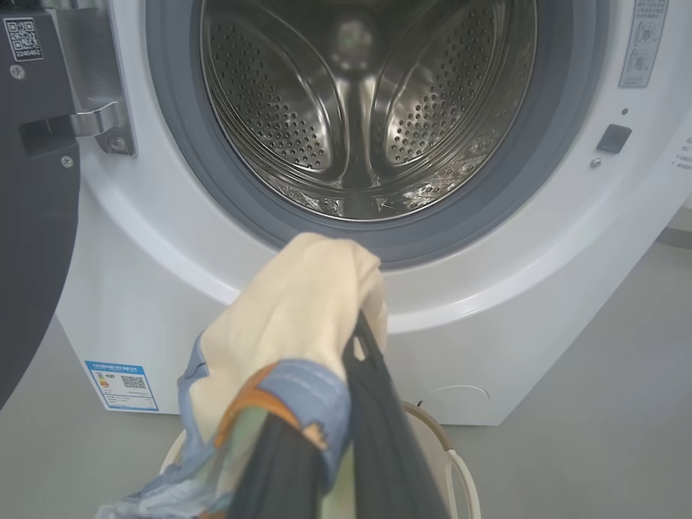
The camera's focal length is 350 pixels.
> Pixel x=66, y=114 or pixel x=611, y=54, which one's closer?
pixel x=66, y=114
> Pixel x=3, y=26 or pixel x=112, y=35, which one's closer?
pixel x=3, y=26
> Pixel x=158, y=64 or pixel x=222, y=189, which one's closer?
pixel x=158, y=64
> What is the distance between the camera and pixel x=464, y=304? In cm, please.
39.3
